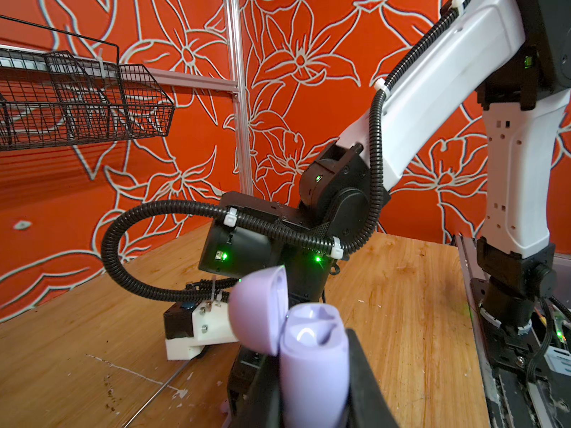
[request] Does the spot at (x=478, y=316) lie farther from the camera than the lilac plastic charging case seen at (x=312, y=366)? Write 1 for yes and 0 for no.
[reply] 1
